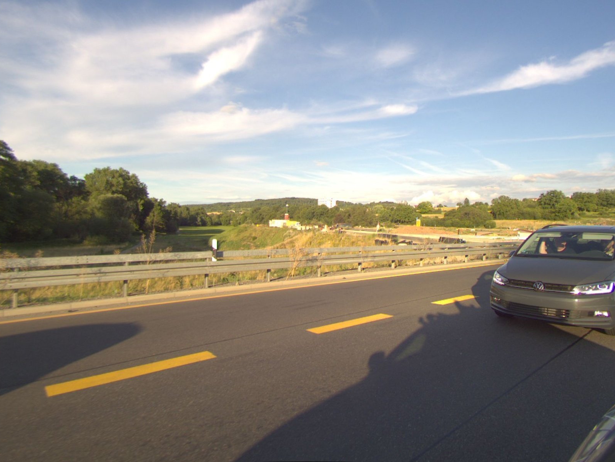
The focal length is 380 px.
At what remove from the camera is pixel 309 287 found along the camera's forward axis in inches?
393

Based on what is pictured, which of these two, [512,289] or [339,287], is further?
[339,287]

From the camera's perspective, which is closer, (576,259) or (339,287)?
(576,259)

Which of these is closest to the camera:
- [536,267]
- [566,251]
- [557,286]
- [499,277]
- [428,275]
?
[557,286]

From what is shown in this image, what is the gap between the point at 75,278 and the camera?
7.84 m

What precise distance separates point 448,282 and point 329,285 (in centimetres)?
352

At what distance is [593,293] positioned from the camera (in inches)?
208

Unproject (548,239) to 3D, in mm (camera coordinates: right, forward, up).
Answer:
(4831, 7586, -157)

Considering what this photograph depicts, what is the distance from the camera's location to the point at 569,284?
5.46 meters

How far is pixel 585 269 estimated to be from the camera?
5.55m

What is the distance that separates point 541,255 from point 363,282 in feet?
17.2

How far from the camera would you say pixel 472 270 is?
14.6m

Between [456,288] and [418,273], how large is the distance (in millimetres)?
3435

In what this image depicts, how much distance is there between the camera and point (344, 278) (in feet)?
39.3

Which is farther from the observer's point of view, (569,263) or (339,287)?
(339,287)

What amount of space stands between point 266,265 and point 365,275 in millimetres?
3572

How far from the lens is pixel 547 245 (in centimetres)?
744

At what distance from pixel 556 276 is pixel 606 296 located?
632 millimetres

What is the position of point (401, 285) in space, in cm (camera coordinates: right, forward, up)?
(262, 1060, -143)

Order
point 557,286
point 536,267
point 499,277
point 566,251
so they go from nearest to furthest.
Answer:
point 557,286
point 536,267
point 499,277
point 566,251

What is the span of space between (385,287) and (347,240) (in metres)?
66.9

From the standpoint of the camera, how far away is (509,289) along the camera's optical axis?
608cm

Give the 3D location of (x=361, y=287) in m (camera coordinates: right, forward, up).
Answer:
(1.43, 10.04, -1.41)
